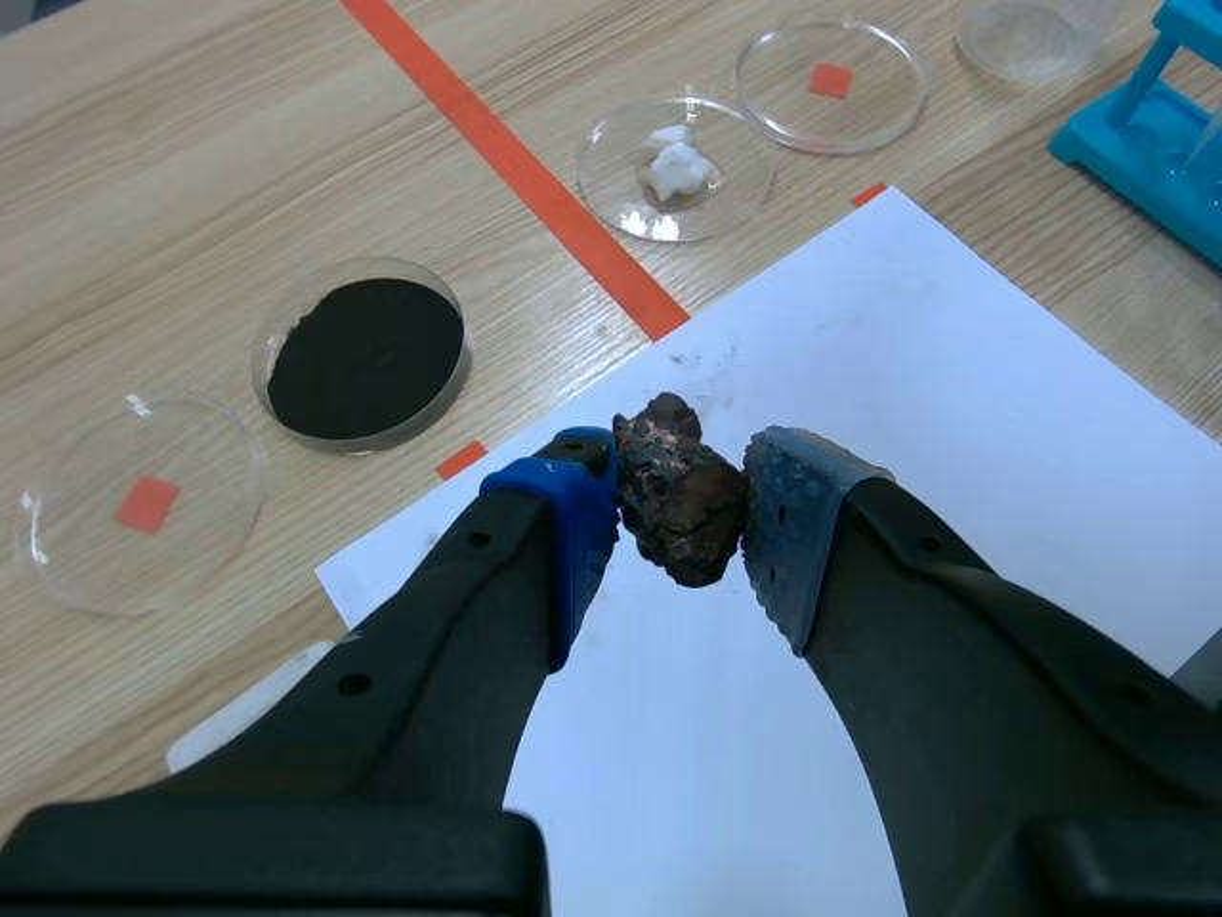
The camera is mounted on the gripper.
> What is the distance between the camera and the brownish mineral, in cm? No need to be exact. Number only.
12
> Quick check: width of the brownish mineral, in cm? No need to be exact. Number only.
2
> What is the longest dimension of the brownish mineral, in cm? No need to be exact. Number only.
3
